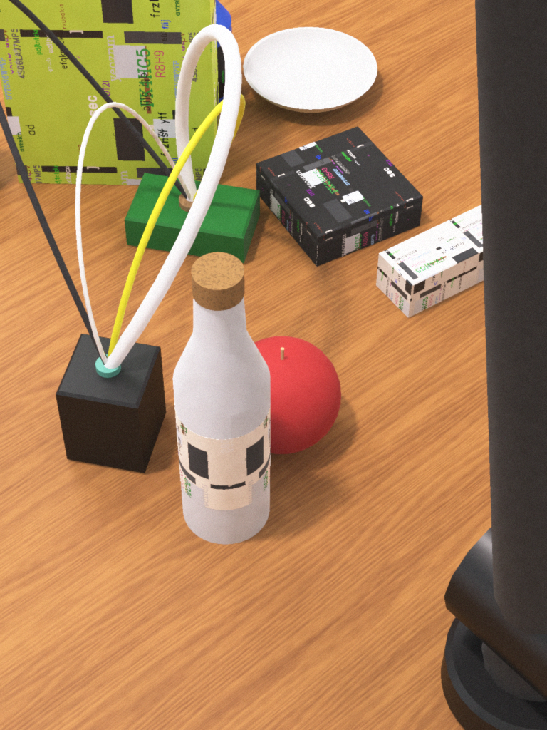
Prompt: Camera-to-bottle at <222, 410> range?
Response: 32.6 inches.

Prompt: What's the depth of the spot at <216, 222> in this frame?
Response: 43.2 inches.

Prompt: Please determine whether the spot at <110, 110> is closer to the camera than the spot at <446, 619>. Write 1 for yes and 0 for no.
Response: 0

